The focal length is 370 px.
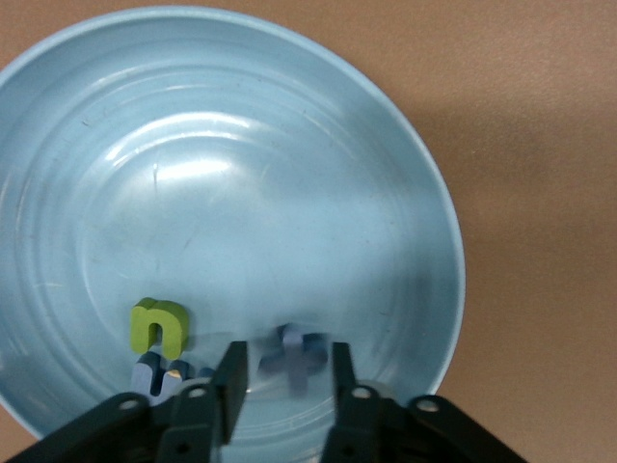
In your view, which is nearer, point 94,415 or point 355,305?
point 94,415

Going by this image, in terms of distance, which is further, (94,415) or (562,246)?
(562,246)

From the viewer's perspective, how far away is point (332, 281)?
0.159m

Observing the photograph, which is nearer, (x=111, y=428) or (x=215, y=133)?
(x=111, y=428)

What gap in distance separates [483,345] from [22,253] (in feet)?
0.677

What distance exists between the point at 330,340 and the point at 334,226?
2.06 inches

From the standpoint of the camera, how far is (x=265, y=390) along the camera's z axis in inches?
6.85

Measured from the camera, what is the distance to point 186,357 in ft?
0.561

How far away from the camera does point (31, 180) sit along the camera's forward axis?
0.148 m

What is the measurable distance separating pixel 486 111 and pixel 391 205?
0.052 m

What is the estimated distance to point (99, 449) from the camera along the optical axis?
0.094 meters

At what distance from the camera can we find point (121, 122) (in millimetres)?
145

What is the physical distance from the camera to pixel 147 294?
6.46 inches

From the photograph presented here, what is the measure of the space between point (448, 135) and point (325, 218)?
0.059 meters

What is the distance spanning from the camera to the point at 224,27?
11.7 cm

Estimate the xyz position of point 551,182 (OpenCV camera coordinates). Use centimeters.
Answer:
(9.8, -2.2, 15.1)

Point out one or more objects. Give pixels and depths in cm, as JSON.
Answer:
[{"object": "dark blue letter", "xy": [154, 375], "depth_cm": 16.7}]

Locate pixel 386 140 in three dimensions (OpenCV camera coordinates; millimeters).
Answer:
(26, -33, 130)
